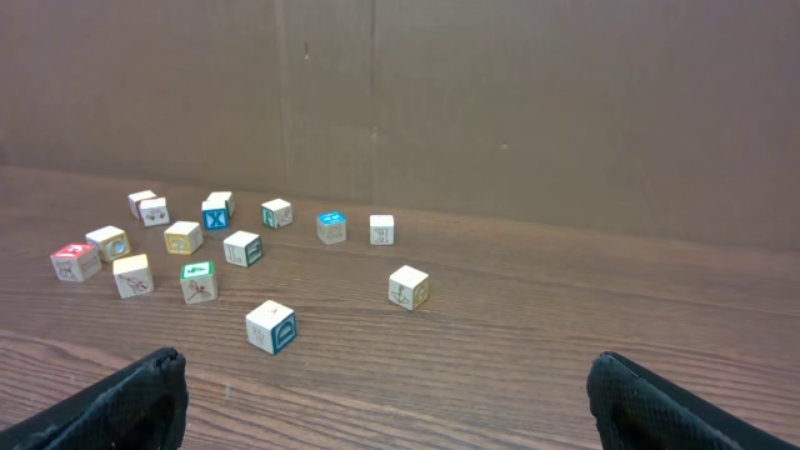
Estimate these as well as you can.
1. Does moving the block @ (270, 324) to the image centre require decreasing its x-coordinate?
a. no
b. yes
a.
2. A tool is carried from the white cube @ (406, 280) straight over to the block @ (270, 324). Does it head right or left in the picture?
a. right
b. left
b.
